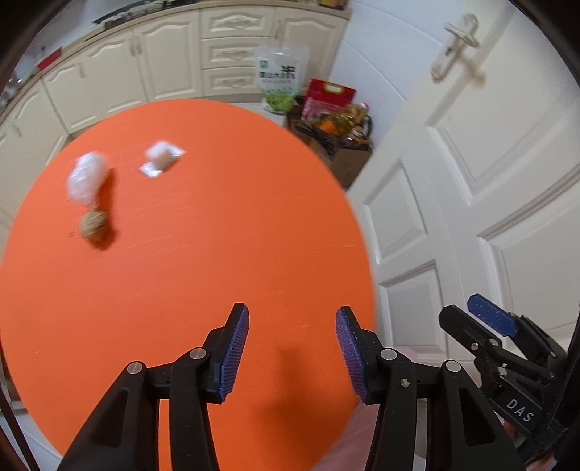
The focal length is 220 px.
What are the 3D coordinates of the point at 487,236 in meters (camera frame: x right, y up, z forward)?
(0.372, 0.032, 0.319)

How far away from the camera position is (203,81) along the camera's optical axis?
1061 mm

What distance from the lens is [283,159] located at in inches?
10.03

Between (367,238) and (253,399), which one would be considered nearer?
(253,399)

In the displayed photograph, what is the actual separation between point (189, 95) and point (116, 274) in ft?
5.010

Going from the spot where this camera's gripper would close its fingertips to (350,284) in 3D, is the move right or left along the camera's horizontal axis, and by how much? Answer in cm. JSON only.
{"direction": "right", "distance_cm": 5.5}

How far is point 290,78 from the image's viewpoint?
1064 mm

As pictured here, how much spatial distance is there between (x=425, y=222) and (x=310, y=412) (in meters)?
0.519

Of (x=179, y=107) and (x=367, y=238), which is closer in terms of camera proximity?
(x=179, y=107)

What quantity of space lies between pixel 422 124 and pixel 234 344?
630mm

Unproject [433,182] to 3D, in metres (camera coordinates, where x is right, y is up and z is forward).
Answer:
(0.340, 0.172, 0.459)

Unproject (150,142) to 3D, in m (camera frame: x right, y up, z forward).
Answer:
(-0.191, 0.148, 0.236)

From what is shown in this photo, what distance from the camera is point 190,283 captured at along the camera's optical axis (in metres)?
0.186

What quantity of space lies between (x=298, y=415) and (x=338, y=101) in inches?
48.54

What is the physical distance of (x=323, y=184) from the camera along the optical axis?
25.1 centimetres

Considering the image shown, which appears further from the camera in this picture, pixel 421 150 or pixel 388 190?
pixel 388 190

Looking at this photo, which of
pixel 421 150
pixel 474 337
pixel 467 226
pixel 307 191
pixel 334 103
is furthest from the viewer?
pixel 334 103

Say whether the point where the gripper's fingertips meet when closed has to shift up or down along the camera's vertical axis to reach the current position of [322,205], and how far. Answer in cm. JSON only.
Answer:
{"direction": "up", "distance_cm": 8.6}

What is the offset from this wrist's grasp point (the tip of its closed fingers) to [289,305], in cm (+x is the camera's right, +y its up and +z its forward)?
(-0.3, -1.1, 6.5)

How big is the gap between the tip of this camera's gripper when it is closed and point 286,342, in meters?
0.066

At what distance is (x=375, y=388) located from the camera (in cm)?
6.6

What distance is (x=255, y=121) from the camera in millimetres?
275

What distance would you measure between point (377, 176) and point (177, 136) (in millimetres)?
655

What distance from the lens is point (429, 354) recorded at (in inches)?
18.56

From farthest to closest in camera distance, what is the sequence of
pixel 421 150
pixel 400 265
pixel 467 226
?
1. pixel 400 265
2. pixel 421 150
3. pixel 467 226

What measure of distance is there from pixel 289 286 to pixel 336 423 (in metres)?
0.136

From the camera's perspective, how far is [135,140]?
0.235 meters
